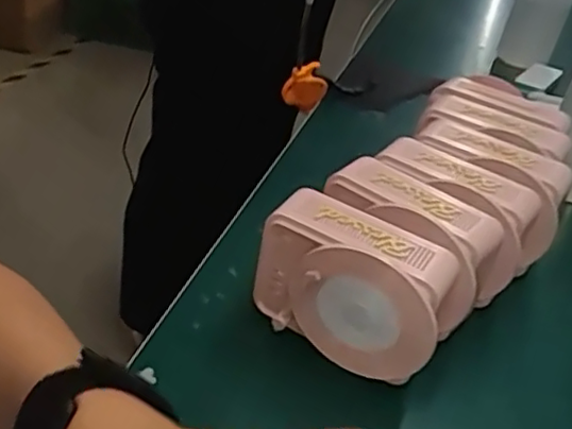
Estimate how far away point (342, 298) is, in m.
0.44
